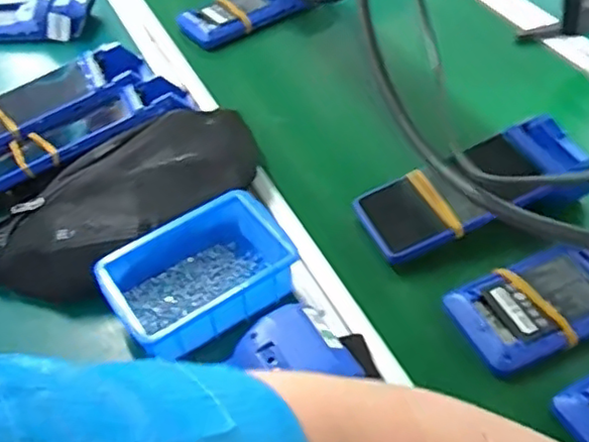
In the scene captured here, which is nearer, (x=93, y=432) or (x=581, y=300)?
(x=93, y=432)

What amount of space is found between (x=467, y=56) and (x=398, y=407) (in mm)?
644

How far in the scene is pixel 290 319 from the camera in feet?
1.514

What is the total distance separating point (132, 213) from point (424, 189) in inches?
10.27

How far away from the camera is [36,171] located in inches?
24.08

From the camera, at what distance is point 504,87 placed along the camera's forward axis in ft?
2.774

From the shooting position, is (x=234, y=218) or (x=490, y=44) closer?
(x=234, y=218)

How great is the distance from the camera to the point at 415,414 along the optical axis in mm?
315

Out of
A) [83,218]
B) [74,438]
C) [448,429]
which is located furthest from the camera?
[83,218]

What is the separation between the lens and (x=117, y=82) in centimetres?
67.7

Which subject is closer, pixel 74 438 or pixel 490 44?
pixel 74 438

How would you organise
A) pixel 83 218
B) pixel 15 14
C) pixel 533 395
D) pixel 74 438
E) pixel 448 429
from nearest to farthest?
pixel 74 438
pixel 448 429
pixel 533 395
pixel 83 218
pixel 15 14

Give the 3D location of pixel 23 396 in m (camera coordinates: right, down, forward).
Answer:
(-0.096, 0.062, 0.220)

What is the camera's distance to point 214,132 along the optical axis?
614 millimetres

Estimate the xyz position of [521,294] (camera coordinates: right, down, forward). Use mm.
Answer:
(183, 59, 520)

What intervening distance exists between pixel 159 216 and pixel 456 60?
504mm

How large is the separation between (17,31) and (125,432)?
727 mm

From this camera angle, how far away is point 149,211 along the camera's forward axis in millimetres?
547

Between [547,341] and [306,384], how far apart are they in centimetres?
26.3

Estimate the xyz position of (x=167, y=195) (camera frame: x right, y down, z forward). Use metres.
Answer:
(-0.114, -0.023, 0.564)

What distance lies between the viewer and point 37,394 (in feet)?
0.737

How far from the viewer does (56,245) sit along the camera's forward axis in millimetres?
527

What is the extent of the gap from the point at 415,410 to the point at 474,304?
8.63 inches
